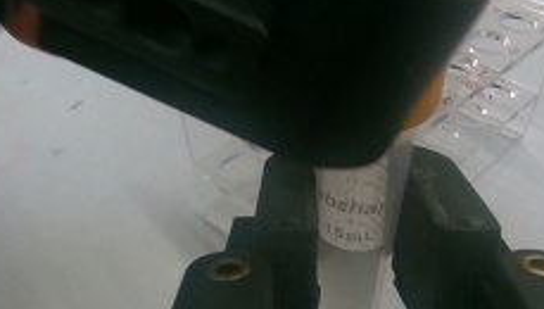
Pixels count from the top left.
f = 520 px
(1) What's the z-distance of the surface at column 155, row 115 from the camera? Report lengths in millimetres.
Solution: 301 mm
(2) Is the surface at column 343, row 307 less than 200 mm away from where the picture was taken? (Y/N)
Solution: Y
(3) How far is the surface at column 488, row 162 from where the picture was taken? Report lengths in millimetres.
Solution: 253 mm
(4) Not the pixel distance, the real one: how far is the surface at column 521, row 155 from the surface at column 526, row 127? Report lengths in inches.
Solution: 0.9 in
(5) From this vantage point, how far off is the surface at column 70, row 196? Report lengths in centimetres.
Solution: 25.8 cm
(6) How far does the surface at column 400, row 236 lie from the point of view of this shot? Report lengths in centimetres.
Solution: 9.1 cm
